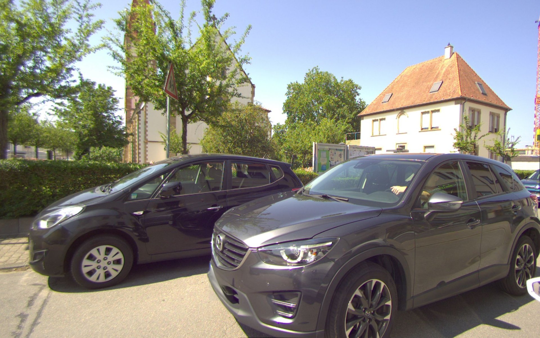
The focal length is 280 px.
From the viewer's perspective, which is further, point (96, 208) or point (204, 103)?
point (204, 103)

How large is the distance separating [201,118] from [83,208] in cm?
538

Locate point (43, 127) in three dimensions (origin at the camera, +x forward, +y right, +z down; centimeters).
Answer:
(2427, -2002, -366)

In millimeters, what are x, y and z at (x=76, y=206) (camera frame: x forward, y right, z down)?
(3163, -2240, 392)

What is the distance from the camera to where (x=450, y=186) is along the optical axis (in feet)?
11.3

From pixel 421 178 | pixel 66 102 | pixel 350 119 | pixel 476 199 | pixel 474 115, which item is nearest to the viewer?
pixel 476 199

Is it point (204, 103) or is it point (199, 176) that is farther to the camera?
point (204, 103)

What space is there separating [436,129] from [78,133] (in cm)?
4477

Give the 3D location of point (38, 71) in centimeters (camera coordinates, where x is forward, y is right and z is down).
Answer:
(510, -431, -175)

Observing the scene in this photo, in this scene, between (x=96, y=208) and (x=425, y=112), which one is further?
(x=425, y=112)

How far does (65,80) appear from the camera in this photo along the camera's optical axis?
6098 millimetres

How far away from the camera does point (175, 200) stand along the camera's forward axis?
3650mm

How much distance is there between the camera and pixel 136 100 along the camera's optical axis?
761 cm

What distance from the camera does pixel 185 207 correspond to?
374 centimetres

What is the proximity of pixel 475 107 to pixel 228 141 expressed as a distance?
2616cm

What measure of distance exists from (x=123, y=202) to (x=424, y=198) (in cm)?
336

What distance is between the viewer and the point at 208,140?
17577mm

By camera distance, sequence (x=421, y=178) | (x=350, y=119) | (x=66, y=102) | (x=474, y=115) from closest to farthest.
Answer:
(x=421, y=178) → (x=474, y=115) → (x=66, y=102) → (x=350, y=119)

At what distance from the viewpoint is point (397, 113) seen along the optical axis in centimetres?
3149

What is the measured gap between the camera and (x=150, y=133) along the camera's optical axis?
1347 inches

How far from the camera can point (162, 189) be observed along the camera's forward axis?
138 inches

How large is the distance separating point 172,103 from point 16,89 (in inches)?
128

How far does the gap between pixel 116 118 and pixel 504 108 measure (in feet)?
153
